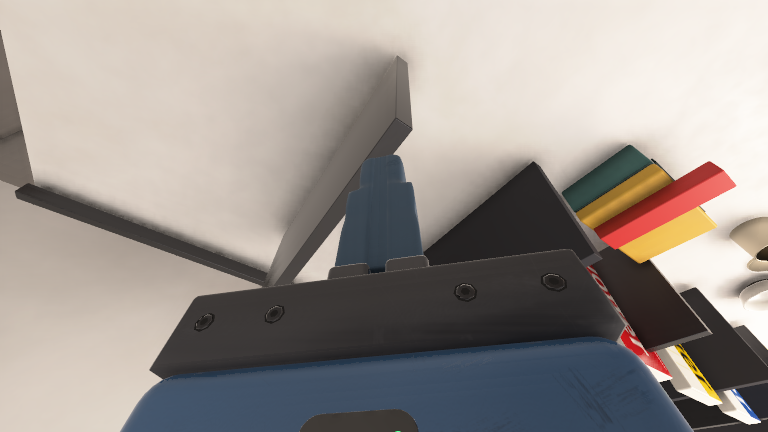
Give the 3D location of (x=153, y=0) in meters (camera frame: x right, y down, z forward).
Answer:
(-0.259, -0.242, 0.320)

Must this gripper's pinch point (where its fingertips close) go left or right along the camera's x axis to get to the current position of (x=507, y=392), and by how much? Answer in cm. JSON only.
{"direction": "right", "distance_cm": 1.8}

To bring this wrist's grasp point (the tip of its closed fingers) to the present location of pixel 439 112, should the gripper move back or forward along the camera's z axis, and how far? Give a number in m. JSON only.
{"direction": "forward", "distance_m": 0.240}

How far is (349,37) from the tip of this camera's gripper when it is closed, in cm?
26.9

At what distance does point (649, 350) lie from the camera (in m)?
0.432

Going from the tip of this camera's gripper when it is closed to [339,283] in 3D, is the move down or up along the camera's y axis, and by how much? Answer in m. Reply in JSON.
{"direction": "down", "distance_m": 0.036}

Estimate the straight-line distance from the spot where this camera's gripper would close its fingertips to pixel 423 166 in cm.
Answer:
31.1

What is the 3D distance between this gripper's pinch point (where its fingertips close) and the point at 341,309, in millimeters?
98

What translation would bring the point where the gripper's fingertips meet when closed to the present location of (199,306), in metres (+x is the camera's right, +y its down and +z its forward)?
(-0.048, 0.042, -0.080)

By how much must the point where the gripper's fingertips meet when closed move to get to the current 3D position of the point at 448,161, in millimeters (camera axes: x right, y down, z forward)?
(99, -65, 291)

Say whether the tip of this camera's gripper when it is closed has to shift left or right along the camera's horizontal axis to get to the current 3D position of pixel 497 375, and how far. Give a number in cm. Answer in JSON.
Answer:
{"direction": "right", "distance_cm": 1.7}

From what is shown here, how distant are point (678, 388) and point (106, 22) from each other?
957mm

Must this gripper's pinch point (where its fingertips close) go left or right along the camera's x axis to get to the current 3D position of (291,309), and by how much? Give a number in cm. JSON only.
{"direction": "left", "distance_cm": 2.2}

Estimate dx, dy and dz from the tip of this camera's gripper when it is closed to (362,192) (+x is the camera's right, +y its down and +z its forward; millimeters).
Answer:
(-10, 10, -34)

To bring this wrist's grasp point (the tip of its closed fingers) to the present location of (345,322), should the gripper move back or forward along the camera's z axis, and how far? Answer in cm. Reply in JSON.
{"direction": "back", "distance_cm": 9.2}

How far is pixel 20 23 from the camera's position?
1.117 ft

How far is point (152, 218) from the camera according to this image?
554 millimetres

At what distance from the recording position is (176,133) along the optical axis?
430mm

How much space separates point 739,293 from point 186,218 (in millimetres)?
1196

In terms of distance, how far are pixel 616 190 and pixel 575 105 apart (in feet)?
0.432
